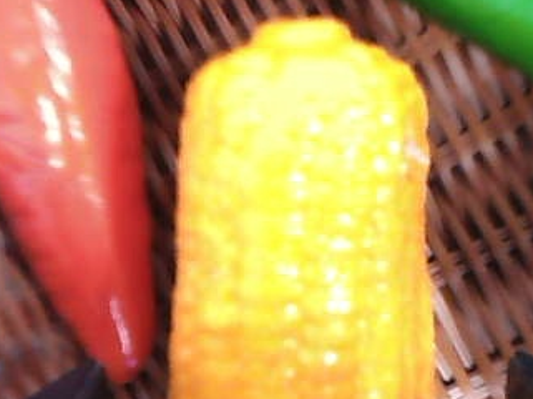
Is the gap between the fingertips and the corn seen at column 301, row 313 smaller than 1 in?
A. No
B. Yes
B
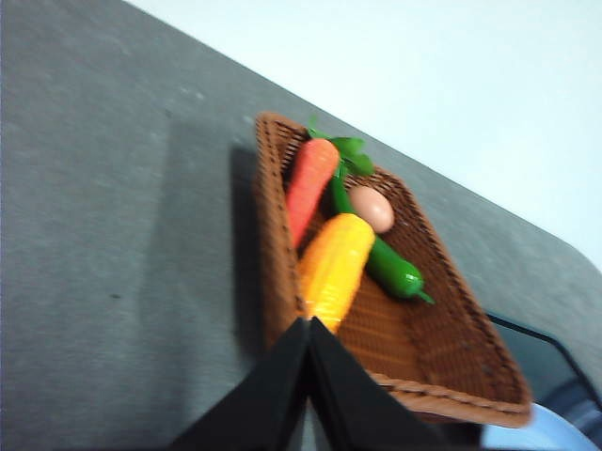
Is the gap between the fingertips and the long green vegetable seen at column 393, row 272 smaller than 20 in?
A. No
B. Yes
B
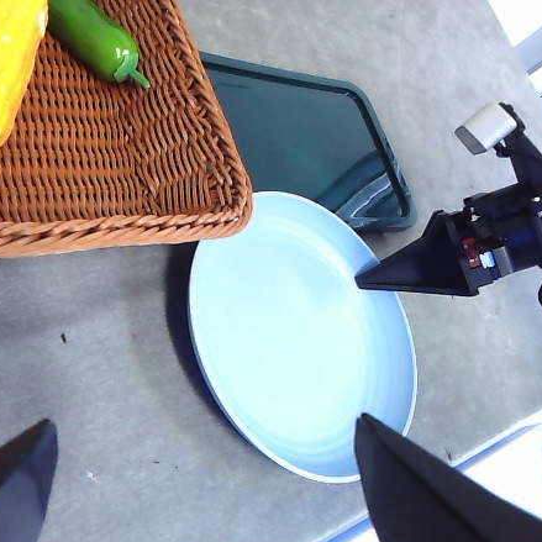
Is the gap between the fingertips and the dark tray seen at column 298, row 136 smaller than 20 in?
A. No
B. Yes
B
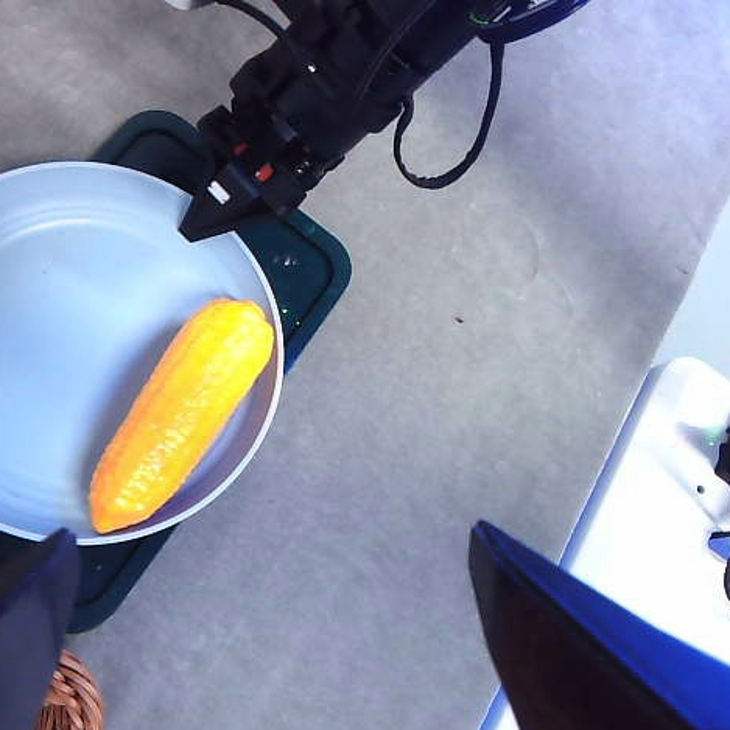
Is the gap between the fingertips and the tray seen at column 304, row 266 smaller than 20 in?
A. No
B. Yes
B
